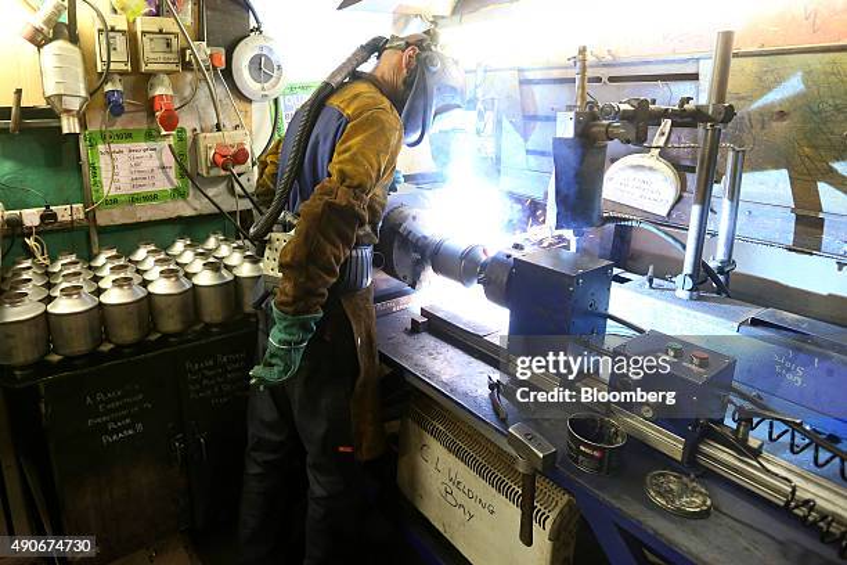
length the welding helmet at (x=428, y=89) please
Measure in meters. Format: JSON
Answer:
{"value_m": 0.32}
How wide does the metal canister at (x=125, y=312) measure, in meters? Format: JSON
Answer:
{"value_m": 0.14}
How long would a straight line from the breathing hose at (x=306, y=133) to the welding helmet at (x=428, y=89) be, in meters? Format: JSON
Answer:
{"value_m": 0.38}
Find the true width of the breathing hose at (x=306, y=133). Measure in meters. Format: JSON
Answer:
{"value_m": 0.04}
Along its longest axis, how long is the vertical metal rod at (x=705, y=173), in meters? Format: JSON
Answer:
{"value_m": 0.72}
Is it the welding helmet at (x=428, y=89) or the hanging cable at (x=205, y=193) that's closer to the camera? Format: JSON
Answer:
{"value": "welding helmet"}
